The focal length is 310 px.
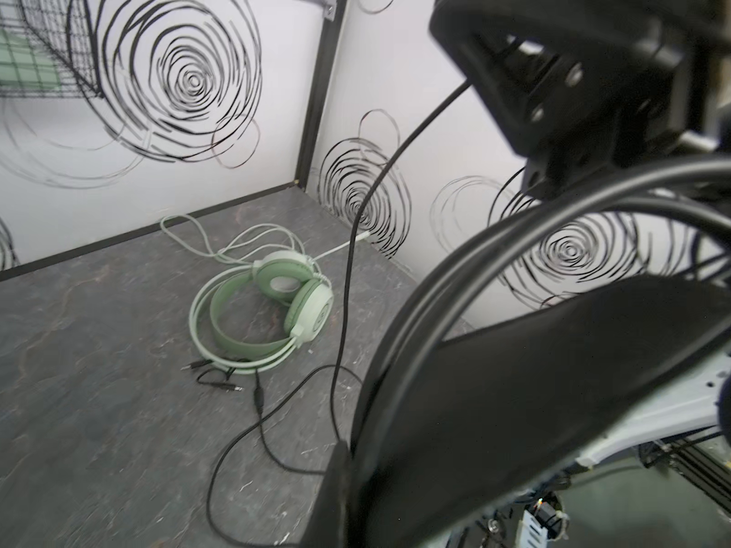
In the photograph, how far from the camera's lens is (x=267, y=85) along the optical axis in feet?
2.206

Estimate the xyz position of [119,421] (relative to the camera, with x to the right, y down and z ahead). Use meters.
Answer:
(-0.311, 0.175, 0.381)

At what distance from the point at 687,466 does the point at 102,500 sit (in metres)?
0.989

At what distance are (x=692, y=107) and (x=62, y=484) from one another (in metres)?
0.563

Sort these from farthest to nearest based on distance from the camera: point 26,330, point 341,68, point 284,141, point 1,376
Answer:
point 284,141 > point 341,68 > point 26,330 > point 1,376

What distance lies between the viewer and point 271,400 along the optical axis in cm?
46.0

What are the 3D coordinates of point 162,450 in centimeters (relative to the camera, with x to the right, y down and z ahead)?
(-25.4, 20.6, 37.5)

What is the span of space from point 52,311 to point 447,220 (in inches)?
28.80

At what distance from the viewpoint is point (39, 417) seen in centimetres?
35.7

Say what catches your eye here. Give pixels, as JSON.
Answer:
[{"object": "mint green headphones", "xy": [292, 293]}]

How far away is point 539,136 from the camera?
0.150m

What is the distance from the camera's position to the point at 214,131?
63.6 cm

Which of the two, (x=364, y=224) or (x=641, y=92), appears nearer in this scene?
(x=641, y=92)

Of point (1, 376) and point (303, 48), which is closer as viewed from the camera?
point (1, 376)

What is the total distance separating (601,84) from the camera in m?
0.120

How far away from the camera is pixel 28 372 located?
383mm

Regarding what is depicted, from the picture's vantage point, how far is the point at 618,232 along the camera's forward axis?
1.826ft
